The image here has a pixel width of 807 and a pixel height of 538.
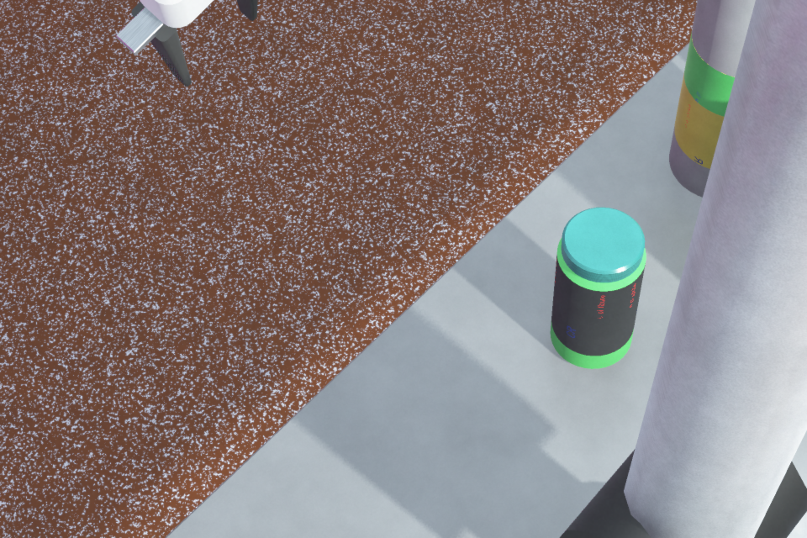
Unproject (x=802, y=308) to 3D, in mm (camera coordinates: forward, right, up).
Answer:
(577, 165, -17)

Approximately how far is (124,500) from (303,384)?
0.325 metres

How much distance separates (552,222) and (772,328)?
60.7 cm

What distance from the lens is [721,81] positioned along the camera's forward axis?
108.4cm

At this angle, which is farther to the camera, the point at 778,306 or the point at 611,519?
the point at 611,519

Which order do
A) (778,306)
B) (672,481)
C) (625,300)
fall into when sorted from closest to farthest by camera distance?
1. (778,306)
2. (672,481)
3. (625,300)

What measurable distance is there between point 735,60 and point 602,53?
1.523 m

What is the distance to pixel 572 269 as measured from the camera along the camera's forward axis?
101.3 centimetres

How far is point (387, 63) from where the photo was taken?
256.9 cm

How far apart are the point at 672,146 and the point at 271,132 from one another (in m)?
1.372

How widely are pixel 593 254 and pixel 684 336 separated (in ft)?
1.190

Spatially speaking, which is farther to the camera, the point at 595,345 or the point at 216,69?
the point at 216,69

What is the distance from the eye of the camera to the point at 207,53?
260.2 centimetres

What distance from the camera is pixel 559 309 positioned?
106.7 centimetres

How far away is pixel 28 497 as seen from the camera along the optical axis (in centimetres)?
210.4

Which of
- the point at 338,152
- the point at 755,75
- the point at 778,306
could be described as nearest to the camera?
the point at 755,75

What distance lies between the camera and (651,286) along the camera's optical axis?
1154 millimetres

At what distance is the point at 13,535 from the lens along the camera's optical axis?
2.069 metres

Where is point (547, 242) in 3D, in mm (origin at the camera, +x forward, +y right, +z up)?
(1183, 122, 22)

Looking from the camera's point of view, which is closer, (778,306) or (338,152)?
(778,306)

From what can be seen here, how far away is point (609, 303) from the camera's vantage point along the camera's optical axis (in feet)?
3.371

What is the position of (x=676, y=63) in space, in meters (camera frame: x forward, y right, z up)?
(1.291, 0.252, 0.190)

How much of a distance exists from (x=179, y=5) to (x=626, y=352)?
1.755 ft
